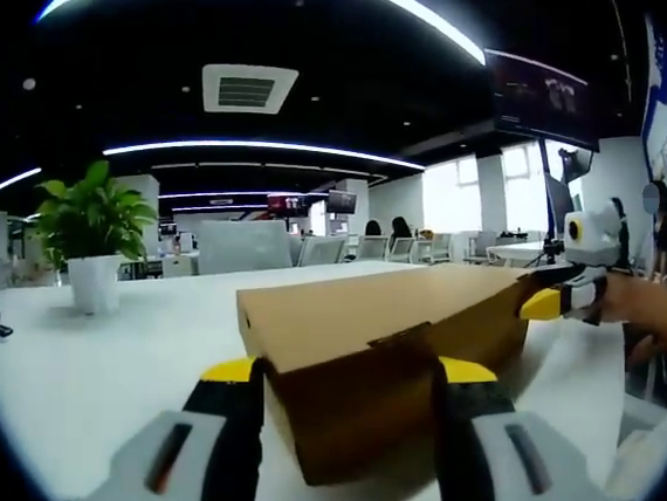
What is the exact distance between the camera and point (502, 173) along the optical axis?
406.5 centimetres

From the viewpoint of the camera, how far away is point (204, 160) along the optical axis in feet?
14.385

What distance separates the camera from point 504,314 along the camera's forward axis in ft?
0.555

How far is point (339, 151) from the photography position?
14.744ft

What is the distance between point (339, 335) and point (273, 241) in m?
1.141

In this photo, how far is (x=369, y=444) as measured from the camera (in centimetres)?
10.6

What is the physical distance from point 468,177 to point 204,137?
5359mm

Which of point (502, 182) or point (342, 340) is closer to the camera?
point (342, 340)

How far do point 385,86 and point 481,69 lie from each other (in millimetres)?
1244

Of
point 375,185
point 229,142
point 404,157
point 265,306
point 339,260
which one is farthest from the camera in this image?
point 375,185

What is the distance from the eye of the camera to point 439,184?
553.2 cm

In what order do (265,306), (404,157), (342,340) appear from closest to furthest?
(342,340) < (265,306) < (404,157)

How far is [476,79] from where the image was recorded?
211.9 cm

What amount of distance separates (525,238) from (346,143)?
3.910 meters

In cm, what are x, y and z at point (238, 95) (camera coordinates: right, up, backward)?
(-106.4, 169.8, -217.2)

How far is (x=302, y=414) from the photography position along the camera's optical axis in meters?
0.084

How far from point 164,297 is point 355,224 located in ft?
18.808

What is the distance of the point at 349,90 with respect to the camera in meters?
2.622

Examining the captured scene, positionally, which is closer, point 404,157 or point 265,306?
point 265,306

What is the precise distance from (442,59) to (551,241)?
2427 millimetres

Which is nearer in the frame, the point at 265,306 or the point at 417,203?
the point at 265,306

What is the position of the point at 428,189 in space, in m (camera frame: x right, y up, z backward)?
(2.413, 1.572, -5.811)

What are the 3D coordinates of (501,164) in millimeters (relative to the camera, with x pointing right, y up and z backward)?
(3495, 1827, -4064)
